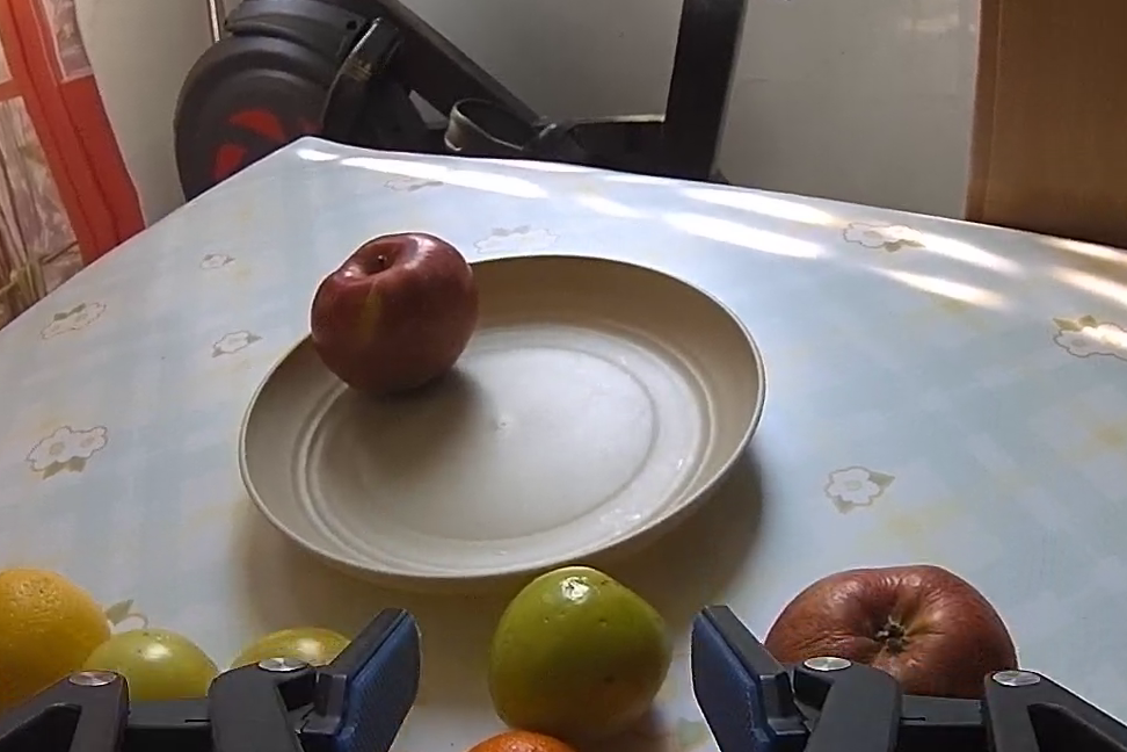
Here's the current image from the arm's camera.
Q: If I poke the red apple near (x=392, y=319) on its left side, will it slide toward the centre of the photo?
[1] yes
[2] no
A: [1] yes
Q: Taking max over x of the image's centre point and the red apple, which would be picked, the object or the centre?
[1] the centre
[2] the object
A: [1] the centre
